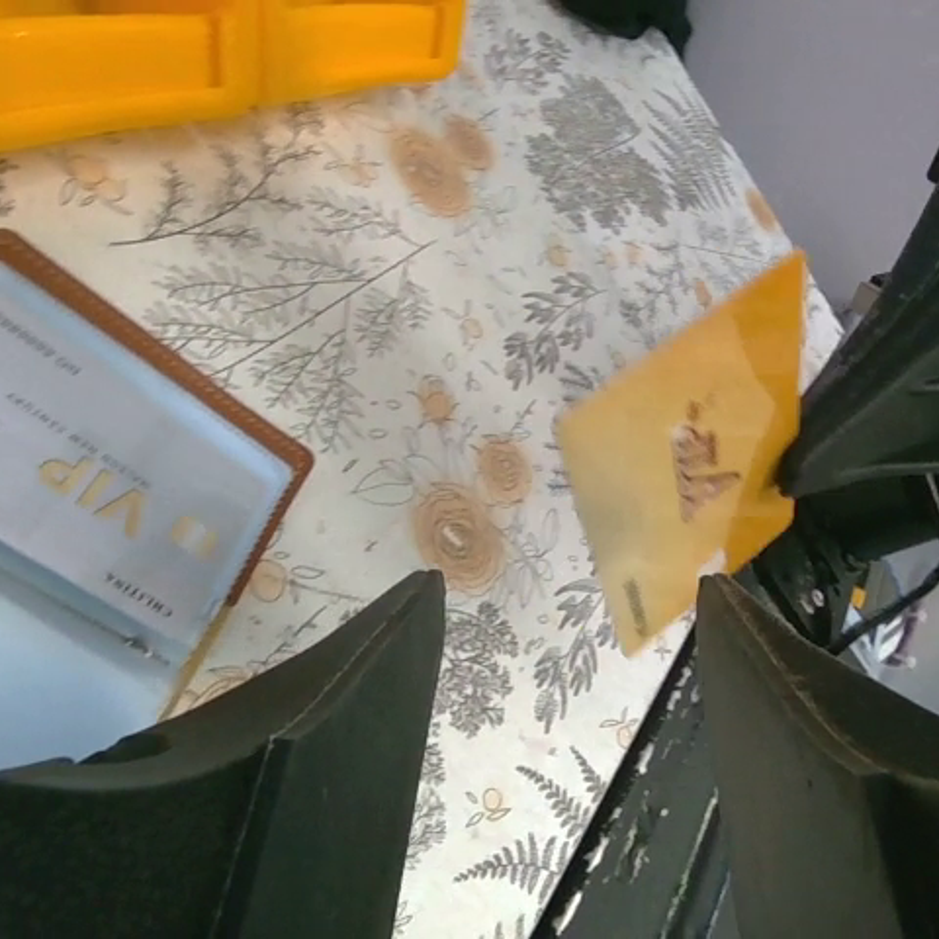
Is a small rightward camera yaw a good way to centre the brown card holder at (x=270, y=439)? no
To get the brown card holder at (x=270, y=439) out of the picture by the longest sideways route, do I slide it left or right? right
